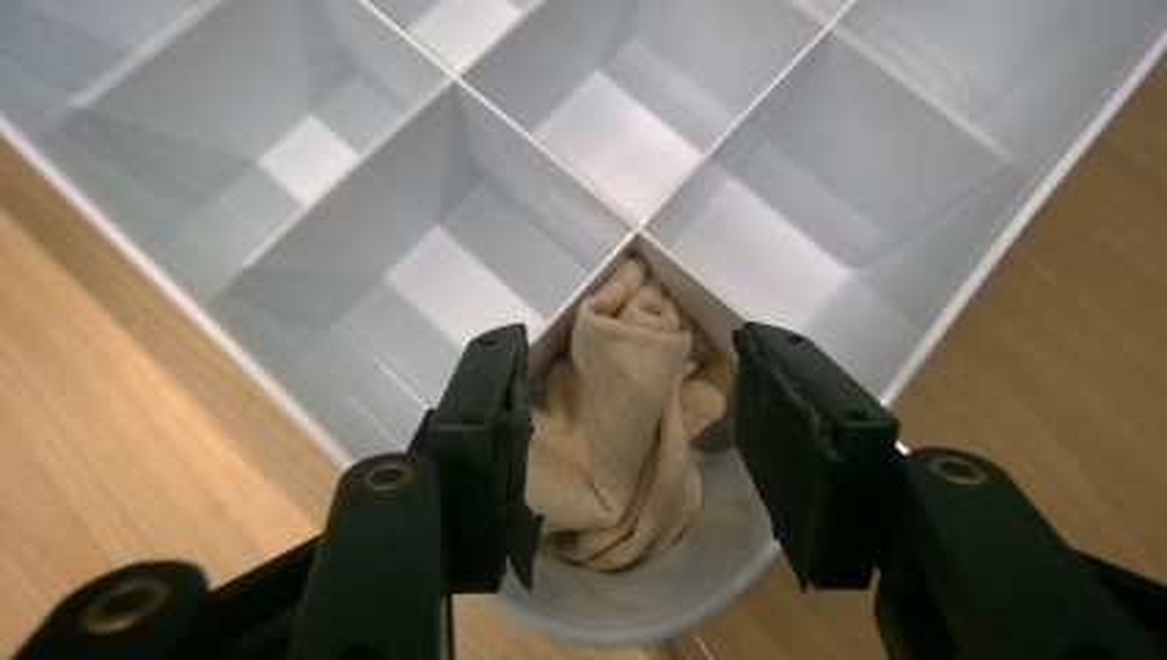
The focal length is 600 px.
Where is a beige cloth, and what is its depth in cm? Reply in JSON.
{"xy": [620, 413], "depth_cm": 13.5}
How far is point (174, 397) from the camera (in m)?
0.188
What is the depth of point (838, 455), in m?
0.067
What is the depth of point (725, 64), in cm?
19.7
